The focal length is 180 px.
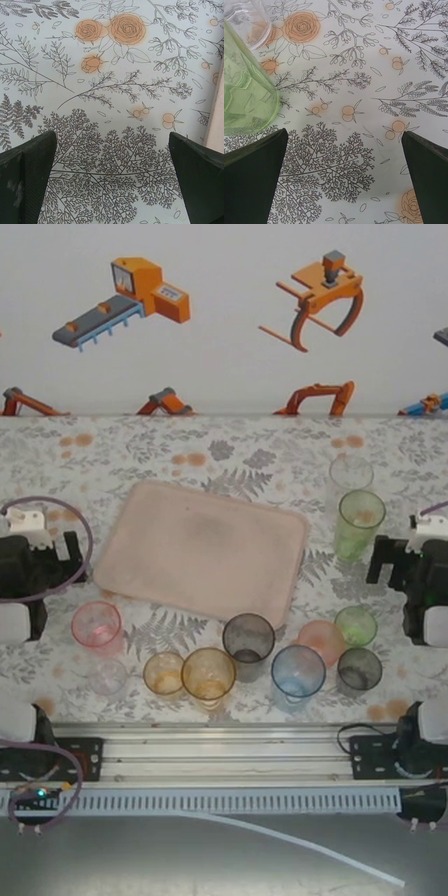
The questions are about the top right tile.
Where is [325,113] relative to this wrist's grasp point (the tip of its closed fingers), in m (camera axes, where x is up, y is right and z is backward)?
(0.017, -0.017, -0.023)

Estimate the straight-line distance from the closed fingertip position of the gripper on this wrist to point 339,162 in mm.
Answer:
28

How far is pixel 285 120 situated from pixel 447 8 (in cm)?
20.3

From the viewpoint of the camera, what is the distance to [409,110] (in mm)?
165

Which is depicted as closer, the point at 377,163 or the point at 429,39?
the point at 377,163

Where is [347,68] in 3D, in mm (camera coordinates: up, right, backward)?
(42, 11, -180)

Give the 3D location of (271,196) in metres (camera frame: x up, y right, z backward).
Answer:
(-0.056, -0.042, -0.123)

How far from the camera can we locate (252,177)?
98 millimetres

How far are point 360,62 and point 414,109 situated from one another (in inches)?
2.74

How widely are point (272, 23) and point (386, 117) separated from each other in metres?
0.16

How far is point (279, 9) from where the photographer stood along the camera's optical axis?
0.20 metres

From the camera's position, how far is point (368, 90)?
0.568 ft

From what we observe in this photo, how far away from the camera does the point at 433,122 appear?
0.16 meters

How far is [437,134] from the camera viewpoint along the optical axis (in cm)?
15.9

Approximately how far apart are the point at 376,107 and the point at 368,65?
1.69 inches

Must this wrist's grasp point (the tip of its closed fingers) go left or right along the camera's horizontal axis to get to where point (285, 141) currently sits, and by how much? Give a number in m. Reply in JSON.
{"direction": "left", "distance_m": 0.047}

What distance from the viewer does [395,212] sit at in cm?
14.8

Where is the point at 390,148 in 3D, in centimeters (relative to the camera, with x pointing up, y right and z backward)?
(-3.2, 4.8, -16.0)

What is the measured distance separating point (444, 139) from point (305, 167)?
0.13 meters

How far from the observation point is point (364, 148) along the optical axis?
0.530 feet

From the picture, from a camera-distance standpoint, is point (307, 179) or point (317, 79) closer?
point (307, 179)

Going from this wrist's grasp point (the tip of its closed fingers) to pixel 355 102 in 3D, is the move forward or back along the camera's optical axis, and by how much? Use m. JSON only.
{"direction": "forward", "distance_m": 0.023}

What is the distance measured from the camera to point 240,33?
20.0cm

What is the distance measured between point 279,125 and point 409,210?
0.14 m

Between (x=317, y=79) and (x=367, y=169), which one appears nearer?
(x=367, y=169)
